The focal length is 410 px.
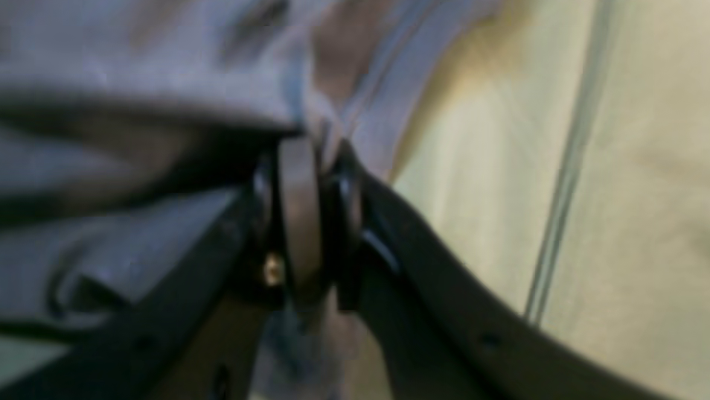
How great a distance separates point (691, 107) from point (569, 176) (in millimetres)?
60

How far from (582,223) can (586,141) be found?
0.113 ft

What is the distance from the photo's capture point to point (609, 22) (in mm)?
184

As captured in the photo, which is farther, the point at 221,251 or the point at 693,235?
the point at 693,235

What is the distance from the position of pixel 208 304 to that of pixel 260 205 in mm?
32

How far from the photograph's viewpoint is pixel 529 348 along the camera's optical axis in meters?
0.06

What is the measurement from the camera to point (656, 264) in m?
0.17

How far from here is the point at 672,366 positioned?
171 mm

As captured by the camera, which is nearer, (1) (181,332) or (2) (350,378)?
(1) (181,332)

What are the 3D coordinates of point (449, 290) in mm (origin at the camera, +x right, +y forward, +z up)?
(15, 68, -15)

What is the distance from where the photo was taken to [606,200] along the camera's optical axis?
176 mm

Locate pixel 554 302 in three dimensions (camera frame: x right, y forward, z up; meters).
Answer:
(0.080, 0.171, -0.041)

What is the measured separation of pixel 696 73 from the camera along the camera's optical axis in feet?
0.60

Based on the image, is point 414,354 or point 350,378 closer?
point 414,354

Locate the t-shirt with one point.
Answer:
(69,80)

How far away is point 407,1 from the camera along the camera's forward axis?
0.17 m

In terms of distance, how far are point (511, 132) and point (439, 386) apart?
13.7cm

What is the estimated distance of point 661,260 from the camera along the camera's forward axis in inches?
6.89
